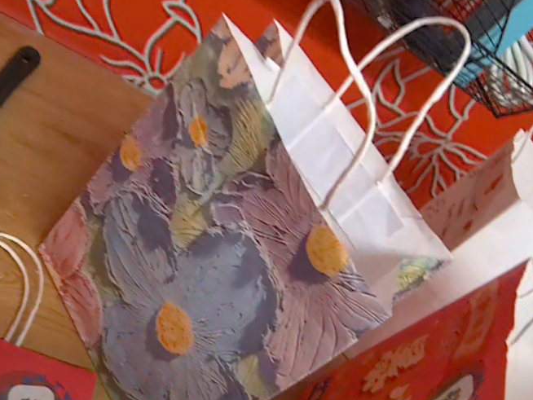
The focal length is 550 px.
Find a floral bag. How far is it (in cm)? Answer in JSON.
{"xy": [244, 239], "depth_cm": 34.6}
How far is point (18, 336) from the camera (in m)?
0.45
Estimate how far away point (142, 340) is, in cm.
42.4
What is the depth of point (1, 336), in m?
0.44
